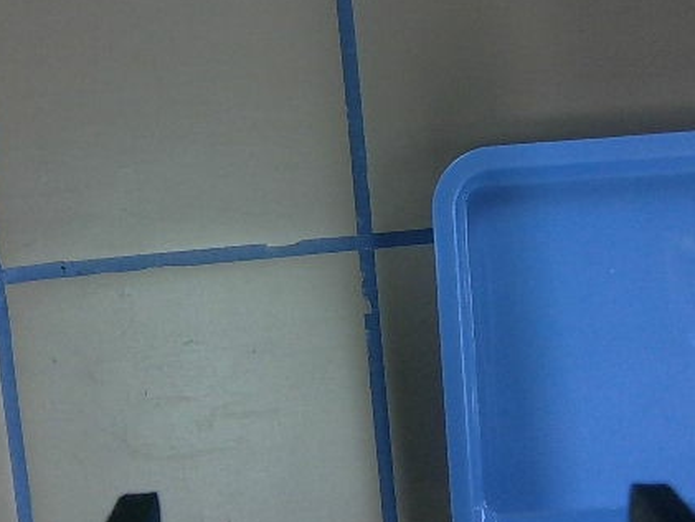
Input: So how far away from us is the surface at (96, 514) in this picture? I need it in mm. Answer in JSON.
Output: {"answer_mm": 509}
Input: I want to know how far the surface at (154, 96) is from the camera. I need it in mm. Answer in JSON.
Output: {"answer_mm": 481}
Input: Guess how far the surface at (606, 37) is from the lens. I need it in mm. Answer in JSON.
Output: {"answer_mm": 482}
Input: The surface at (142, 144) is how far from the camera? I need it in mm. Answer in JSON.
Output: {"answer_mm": 484}
